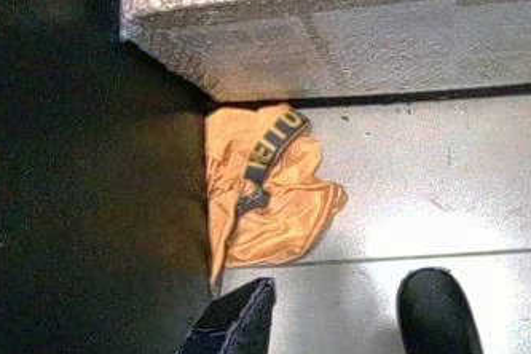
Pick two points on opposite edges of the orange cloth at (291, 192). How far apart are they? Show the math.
Actual span ≈ 13.3 cm
Opposite edges: (207, 196), (344, 190)
Span in pixels = √((344 − 207)² + (196 − 190)²) = 137 px
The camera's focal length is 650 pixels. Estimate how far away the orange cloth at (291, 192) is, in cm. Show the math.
Depth = focal length × actual span / span in pixels = 650 × 13.3 / 137 = 63.1 cm
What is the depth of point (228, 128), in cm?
62.9
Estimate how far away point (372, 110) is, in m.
0.66
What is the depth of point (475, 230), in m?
0.64
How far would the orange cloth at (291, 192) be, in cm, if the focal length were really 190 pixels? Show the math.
Depth = focal length × actual span / span in pixels = 190 × 13.3 / 137 = 18.4 cm
